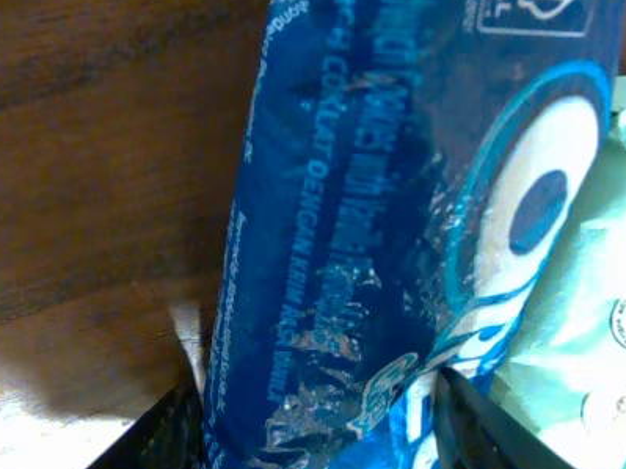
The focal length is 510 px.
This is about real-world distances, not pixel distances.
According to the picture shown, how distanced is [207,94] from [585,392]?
0.088m

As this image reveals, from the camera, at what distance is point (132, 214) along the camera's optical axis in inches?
3.04

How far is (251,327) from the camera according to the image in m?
0.072

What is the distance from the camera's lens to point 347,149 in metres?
0.060

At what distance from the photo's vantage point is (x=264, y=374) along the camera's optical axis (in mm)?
74

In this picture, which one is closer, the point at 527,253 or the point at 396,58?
the point at 396,58

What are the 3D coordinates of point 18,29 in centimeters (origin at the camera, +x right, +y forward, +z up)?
(-3.7, 6.3, 2.6)

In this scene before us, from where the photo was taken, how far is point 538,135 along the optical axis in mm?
69

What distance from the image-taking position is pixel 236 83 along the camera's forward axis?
0.245ft

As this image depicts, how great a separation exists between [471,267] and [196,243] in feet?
0.141

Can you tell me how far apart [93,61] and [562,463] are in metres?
0.080

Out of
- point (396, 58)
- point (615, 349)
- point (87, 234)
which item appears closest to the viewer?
point (396, 58)

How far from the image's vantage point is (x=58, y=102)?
6.8cm

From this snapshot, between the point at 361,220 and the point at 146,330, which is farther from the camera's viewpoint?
the point at 146,330

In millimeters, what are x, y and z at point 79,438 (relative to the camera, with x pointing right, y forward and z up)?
(-42, 91, -37)

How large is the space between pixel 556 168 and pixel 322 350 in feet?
0.139

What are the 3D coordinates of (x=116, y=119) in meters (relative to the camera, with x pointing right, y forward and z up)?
(-0.028, 0.071, 0.016)

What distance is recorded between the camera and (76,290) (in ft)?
0.260

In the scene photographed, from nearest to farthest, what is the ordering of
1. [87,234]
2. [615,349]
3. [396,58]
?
[396,58] < [87,234] < [615,349]

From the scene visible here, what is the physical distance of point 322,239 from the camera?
6.5 cm

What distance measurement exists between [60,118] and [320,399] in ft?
0.179

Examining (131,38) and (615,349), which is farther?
(615,349)
